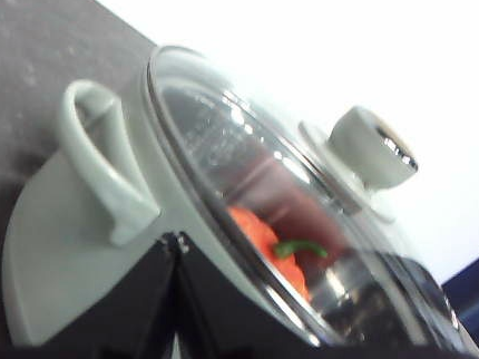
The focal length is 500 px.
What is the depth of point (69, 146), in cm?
19.1
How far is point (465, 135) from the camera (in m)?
1.077
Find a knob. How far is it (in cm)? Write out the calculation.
Position in the image: (370, 146)
Edge pixels: (340, 117), (401, 182)
Span in the image = sqrt((401 - 340)**2 + (182 - 117)**2) = 89 px
Real span ~ 4.6 cm
Distance = focal length * real span / span in the image = 500 * 4.6 / 89 = 25.8 cm
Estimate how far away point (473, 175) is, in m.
1.169
